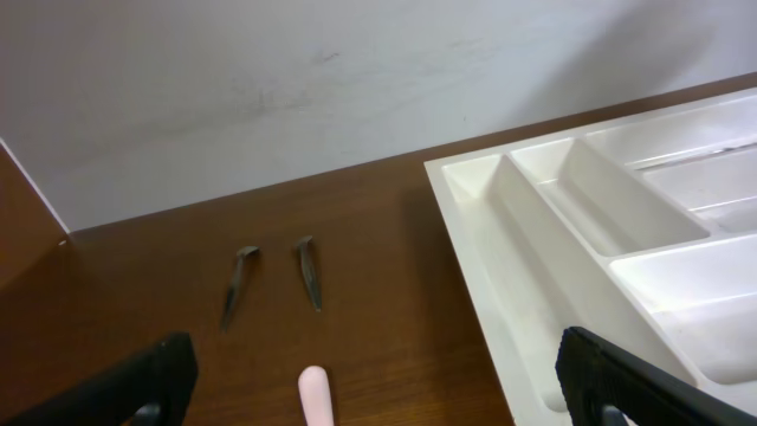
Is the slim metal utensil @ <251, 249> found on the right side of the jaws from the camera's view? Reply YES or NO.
NO
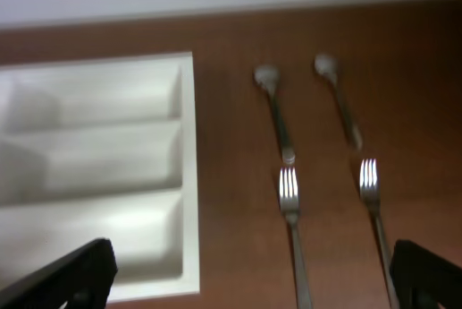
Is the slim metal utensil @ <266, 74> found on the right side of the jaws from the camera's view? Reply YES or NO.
YES
